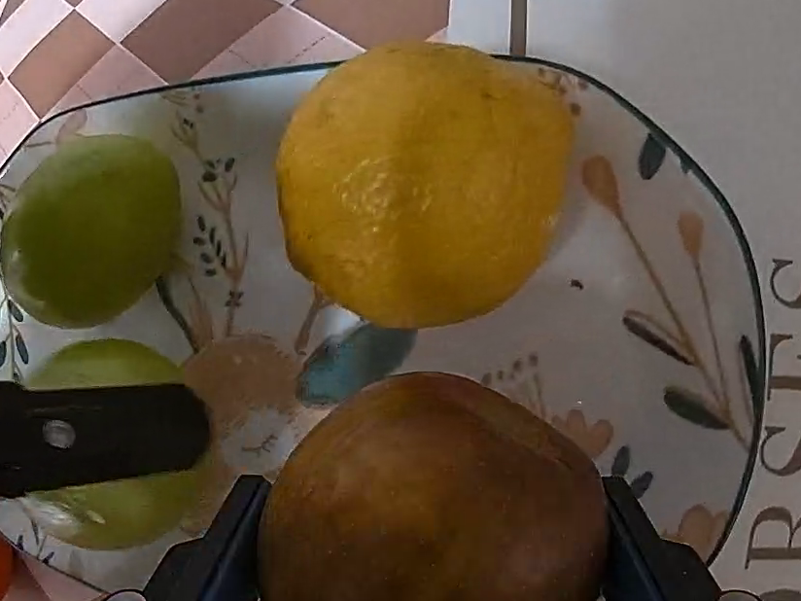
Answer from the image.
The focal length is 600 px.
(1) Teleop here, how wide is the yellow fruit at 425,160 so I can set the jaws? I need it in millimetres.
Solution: 55 mm
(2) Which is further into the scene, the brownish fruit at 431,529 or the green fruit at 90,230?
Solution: the green fruit
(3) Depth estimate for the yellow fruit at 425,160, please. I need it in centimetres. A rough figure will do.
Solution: 10 cm
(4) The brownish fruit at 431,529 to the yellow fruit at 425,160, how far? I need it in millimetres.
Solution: 61 mm
